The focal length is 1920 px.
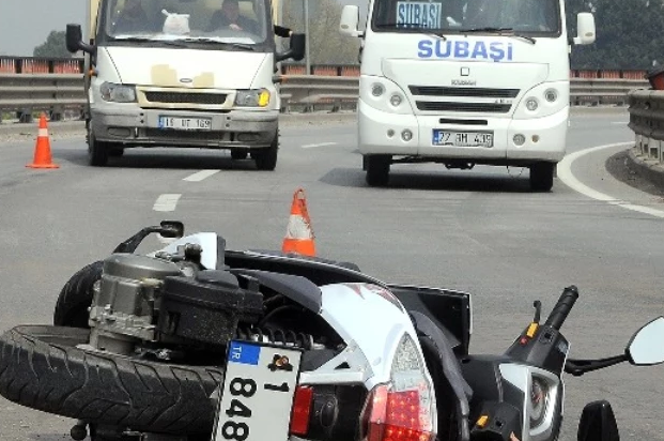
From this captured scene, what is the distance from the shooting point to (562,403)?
20.1 ft

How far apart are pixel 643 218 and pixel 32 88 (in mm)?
23239

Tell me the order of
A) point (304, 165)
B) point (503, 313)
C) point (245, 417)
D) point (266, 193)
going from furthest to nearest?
point (304, 165) → point (266, 193) → point (503, 313) → point (245, 417)

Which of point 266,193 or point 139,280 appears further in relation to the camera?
point 266,193

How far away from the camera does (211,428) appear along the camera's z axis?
470cm

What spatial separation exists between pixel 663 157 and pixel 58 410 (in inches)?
769

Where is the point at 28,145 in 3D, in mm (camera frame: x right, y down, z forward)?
(-4748, -1178, 29855)

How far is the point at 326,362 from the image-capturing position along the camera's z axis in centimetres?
475

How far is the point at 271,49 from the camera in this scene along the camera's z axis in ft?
76.1

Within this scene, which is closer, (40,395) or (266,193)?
(40,395)

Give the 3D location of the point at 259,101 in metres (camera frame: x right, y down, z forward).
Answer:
(-0.87, -1.43, 22.90)

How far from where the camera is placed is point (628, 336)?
8689 millimetres

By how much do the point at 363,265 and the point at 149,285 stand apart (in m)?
6.95

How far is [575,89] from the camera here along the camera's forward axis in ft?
241

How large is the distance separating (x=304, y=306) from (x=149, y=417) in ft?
1.59

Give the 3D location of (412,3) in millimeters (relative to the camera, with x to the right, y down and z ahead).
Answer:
(841, -2270, 20098)

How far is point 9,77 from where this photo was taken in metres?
35.7

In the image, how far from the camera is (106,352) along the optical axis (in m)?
4.83

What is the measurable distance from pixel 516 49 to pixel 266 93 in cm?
408

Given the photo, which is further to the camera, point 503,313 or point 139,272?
point 503,313

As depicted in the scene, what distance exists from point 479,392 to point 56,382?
1.33m

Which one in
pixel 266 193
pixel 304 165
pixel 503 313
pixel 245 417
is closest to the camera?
pixel 245 417

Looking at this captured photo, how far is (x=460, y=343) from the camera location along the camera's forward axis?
5.54 meters
